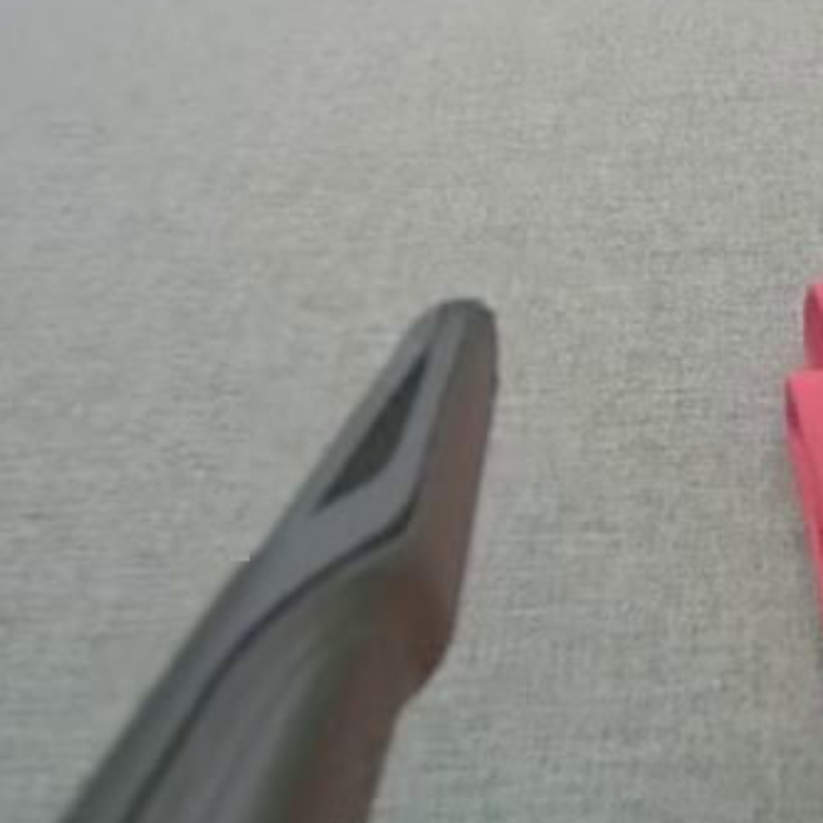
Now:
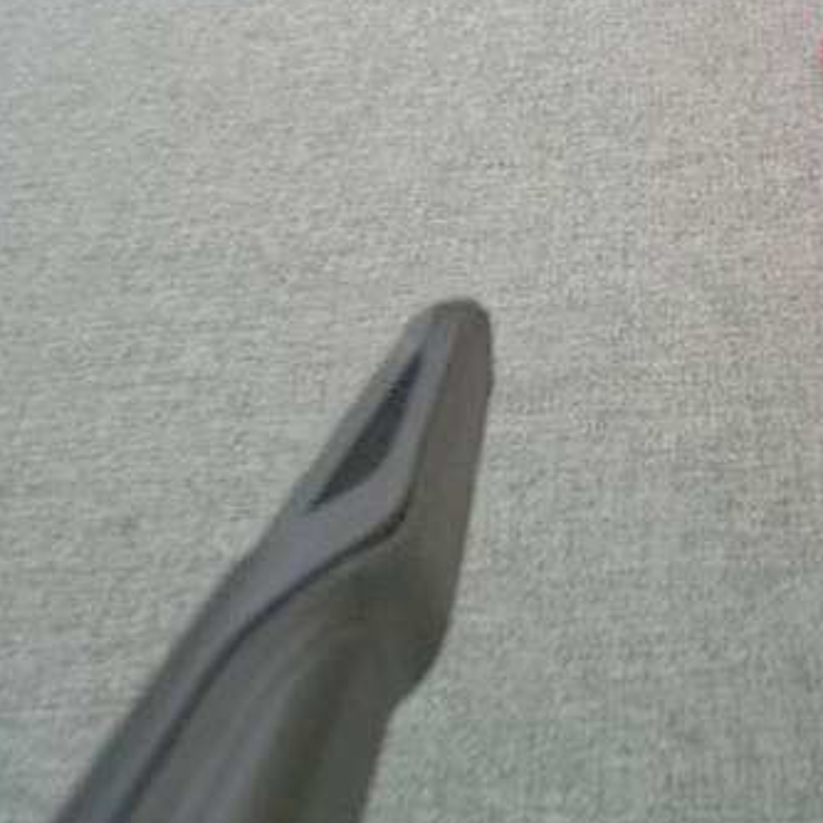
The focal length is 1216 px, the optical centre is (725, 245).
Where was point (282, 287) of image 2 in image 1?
hidden
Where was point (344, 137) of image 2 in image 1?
hidden
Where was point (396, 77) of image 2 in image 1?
hidden
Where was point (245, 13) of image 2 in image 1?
[292, 271]
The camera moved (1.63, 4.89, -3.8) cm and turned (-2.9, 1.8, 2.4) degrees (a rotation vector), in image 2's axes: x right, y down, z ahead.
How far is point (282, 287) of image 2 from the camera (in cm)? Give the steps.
Match in image 1: hidden, so can't triangulate
Depth by eye ≈ 19.9 cm
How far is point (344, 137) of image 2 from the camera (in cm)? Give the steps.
Match in image 1: hidden, so can't triangulate
Depth by eye ≈ 23.0 cm
